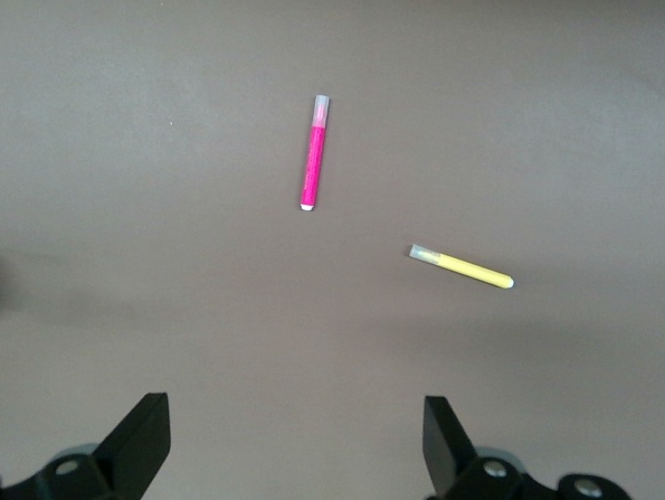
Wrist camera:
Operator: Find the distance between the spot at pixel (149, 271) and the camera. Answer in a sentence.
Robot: It's about 54.8 cm away.
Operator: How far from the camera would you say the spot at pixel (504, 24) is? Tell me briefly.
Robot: Roughly 49.1 cm from the viewpoint.
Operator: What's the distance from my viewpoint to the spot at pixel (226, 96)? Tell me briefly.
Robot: About 50.9 cm.
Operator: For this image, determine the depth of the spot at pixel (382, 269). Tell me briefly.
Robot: 54.3 cm from the camera.
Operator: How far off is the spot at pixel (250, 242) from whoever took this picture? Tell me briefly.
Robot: Roughly 54.0 cm from the viewpoint.
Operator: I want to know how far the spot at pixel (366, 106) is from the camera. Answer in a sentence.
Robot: The spot at pixel (366, 106) sits about 50.9 cm away.
